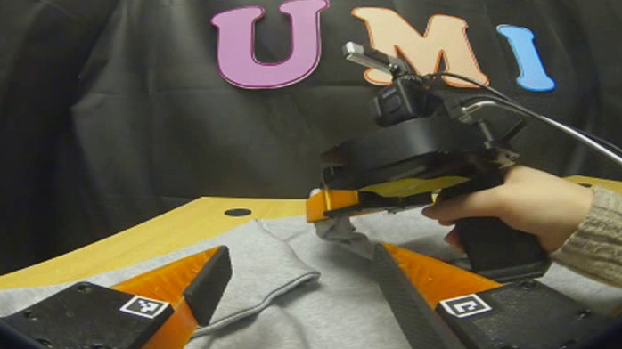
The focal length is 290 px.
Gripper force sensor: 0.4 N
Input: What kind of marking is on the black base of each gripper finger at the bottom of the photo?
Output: A black-and-white square fiducial marker
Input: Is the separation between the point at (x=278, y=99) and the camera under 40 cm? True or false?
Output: False.
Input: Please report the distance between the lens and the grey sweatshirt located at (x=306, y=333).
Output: 16.5 cm.
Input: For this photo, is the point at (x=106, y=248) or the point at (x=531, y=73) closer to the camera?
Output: The point at (x=106, y=248).
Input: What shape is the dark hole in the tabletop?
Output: Round, seen as an oval
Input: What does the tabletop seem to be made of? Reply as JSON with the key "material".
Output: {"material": "wood"}
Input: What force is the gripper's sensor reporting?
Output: The gripper's force sensor is reporting 0.4 N.
